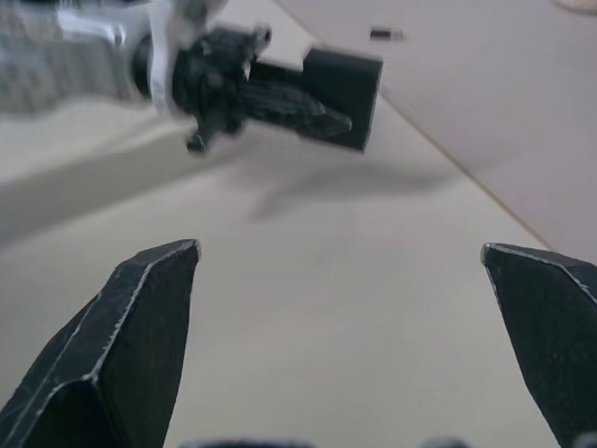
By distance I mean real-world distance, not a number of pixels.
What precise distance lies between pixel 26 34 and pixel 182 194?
13.2 cm

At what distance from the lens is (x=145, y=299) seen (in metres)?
0.072

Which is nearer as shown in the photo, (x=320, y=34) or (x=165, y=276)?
(x=165, y=276)

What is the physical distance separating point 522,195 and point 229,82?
0.206m

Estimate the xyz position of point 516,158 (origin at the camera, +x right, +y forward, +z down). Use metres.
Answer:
(0.161, 0.319, -0.048)

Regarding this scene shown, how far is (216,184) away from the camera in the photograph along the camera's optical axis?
1.021 feet

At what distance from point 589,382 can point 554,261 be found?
21mm

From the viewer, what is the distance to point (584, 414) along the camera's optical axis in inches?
2.74

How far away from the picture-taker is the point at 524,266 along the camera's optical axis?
0.276ft

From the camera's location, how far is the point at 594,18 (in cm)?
46.2

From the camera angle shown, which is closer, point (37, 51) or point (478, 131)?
point (37, 51)

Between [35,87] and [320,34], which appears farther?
[320,34]

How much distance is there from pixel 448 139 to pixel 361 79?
11.4cm

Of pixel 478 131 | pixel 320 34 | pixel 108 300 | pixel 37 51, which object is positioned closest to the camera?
pixel 108 300

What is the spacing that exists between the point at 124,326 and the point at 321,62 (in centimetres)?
22.4

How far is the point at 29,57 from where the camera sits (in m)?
0.262

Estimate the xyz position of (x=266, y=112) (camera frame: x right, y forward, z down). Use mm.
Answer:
(-19, 265, -67)

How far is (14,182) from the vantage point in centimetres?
32.6

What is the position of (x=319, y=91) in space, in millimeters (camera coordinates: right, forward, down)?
(13, 267, -81)

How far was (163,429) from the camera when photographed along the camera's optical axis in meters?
0.074

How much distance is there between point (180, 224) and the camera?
11.40 inches

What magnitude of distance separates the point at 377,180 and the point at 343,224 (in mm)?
49

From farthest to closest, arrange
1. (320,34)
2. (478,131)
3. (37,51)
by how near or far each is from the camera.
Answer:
(320,34)
(478,131)
(37,51)
